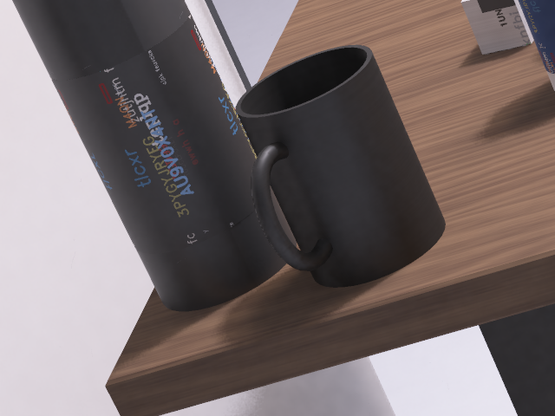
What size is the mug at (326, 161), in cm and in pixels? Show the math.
True size ≈ 13.4 cm
Opposite edges: (285, 66), (377, 278)
Size in pixels = √((377 − 285)² + (278 − 66)²) = 231 px
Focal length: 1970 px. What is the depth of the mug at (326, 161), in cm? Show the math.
Depth = focal length × true size ÷ size in pixels = 1970 × 13.4 ÷ 231 = 114.3 cm
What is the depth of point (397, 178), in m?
1.070
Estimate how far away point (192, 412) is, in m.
1.547
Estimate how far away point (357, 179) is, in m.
1.059
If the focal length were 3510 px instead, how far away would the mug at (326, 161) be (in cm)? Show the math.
Depth = focal length × true size ÷ size in pixels = 3510 × 13.4 ÷ 231 = 203.6 cm
